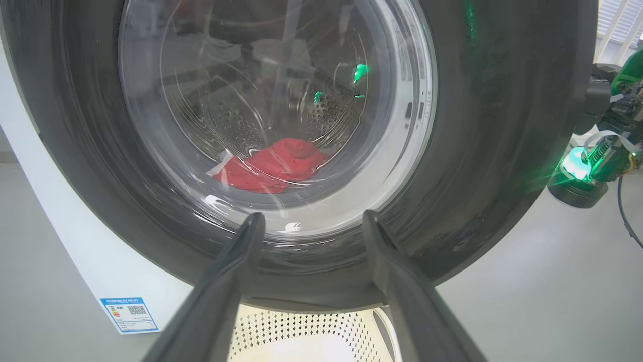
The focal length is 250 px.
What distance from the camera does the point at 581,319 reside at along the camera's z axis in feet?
1.893

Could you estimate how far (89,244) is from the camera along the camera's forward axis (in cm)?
32.0

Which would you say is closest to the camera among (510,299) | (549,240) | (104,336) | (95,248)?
(95,248)

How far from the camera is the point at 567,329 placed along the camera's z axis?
0.551 metres

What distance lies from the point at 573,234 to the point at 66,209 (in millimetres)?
1397

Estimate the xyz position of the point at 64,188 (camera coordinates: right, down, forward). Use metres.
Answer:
(-0.304, -0.006, 0.275)

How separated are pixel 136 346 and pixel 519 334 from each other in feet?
2.620

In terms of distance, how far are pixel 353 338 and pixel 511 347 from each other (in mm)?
355

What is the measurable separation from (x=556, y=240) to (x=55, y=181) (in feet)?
4.235

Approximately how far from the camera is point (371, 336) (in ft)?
1.347

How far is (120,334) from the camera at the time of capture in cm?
44.7

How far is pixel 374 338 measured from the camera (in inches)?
15.84

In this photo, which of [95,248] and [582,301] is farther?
[582,301]

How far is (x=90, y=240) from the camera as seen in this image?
317mm

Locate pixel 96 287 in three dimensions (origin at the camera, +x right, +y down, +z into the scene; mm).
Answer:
(-346, 144, 362)

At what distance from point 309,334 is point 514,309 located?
511 millimetres

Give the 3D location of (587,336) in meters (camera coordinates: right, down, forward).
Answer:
(0.623, 0.335, 0.536)

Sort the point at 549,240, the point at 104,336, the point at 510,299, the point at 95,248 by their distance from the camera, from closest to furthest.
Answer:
the point at 95,248
the point at 104,336
the point at 510,299
the point at 549,240

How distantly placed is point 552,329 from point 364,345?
48.5 centimetres

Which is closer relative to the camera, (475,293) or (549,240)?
(475,293)

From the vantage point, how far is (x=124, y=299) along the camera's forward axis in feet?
1.264

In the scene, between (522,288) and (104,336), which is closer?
(104,336)

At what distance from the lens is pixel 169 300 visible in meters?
0.401
